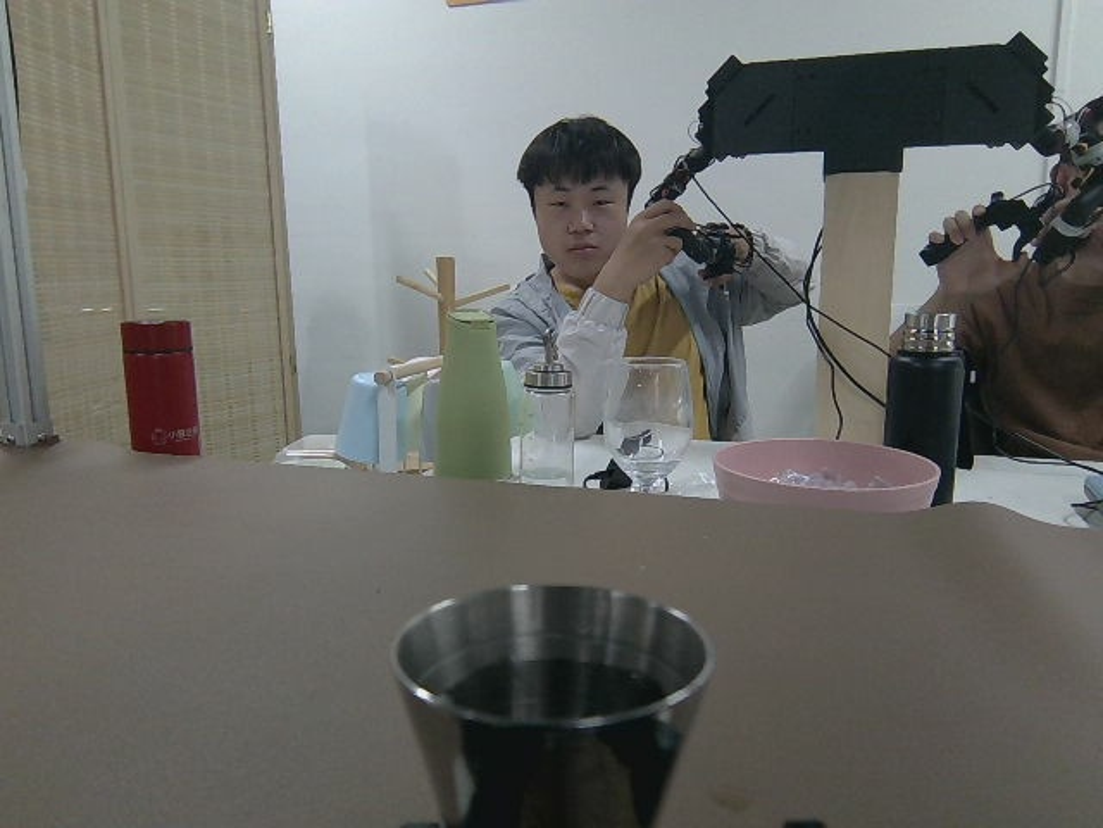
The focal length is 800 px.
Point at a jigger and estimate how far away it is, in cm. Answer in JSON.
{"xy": [554, 697], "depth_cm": 13.6}
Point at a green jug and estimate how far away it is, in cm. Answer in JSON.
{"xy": [473, 409], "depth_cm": 70.5}
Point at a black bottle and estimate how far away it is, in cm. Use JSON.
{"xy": [928, 366], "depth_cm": 79.3}
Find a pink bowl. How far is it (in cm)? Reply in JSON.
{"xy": [741, 457], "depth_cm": 79.8}
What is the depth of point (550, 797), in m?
0.099
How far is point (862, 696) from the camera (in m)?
0.323
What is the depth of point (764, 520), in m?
0.547
